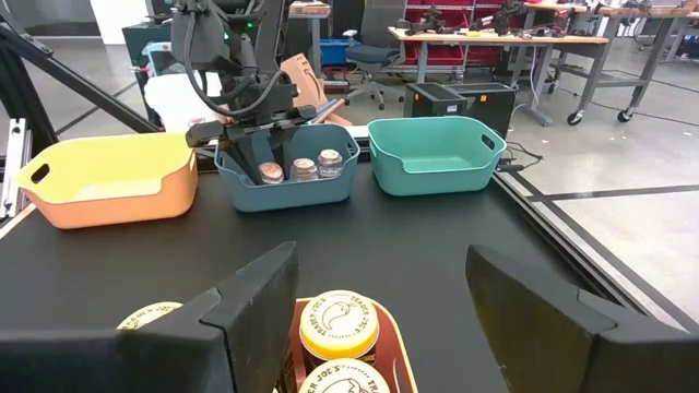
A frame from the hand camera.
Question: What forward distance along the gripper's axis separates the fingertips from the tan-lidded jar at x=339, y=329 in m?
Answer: 0.076 m

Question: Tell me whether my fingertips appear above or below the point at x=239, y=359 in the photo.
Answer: above

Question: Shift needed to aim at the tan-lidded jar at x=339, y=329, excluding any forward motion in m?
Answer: left 0.018 m, down 0.093 m

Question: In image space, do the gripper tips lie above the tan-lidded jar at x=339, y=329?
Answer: yes

